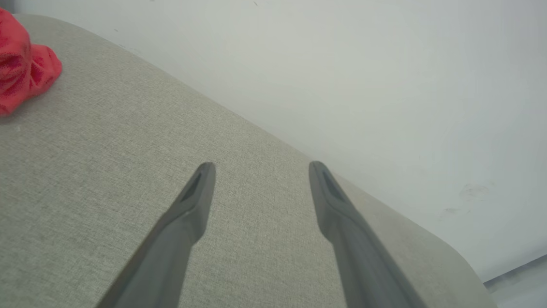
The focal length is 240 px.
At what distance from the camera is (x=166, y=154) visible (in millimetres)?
269

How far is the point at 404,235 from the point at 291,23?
0.511 meters

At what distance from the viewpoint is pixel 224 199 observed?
0.882 feet

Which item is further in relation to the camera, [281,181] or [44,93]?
[281,181]

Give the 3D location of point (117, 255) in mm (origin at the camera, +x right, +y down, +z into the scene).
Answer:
(-119, 78, 175)

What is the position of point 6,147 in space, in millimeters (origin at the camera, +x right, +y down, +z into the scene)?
(-220, -5, 181)

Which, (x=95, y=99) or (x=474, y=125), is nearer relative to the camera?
(x=95, y=99)

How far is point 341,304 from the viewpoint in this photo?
0.843ft

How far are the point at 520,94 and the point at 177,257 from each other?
2.765 ft

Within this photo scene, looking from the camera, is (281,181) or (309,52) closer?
(281,181)

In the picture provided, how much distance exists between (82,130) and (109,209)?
0.097 meters

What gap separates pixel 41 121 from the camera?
0.214 m

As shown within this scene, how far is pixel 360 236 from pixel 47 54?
0.363 meters

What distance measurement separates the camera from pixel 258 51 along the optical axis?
1.873 ft

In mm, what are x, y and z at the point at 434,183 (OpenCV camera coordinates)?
(502, 92, 738)

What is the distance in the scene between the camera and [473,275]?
21.91 inches

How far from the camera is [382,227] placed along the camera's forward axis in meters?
0.436

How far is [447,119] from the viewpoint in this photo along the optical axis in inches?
24.59

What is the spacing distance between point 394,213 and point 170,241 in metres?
0.561

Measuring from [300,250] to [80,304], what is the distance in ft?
0.675

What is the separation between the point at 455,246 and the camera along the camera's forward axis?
886 mm

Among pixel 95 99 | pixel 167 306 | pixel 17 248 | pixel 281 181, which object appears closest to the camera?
pixel 167 306

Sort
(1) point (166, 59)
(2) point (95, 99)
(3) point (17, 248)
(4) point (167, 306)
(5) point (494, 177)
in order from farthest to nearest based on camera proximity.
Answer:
(5) point (494, 177) > (1) point (166, 59) > (2) point (95, 99) > (3) point (17, 248) > (4) point (167, 306)
